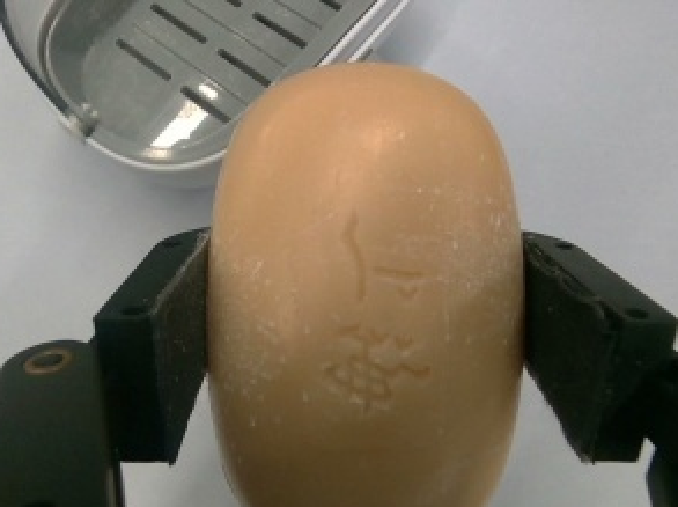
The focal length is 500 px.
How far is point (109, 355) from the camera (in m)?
0.071
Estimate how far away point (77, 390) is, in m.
0.065
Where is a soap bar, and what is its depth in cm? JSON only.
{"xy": [366, 244], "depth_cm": 7.6}
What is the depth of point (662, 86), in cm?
20.0
